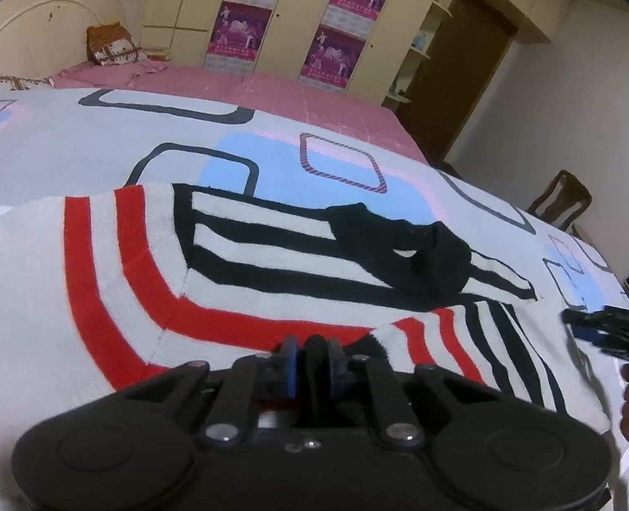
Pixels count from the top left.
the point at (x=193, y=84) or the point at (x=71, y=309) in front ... the point at (x=71, y=309)
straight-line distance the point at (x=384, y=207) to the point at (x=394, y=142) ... 1.2 meters
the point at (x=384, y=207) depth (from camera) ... 0.3 meters
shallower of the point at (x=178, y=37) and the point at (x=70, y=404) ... the point at (x=70, y=404)
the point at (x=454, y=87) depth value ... 2.6 meters
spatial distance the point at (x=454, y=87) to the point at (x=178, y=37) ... 2.6 meters
